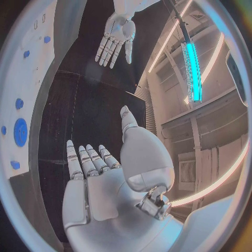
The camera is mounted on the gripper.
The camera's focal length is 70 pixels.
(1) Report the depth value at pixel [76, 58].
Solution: Its depth is about 22.9 inches.
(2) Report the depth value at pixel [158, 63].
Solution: Its depth is about 86.1 inches.
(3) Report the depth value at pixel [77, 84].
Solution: Its depth is about 26.5 inches.
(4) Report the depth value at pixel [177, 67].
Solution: Its depth is about 58.7 inches.
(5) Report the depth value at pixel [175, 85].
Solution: Its depth is about 76.8 inches.
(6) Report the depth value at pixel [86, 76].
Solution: Its depth is about 29.0 inches.
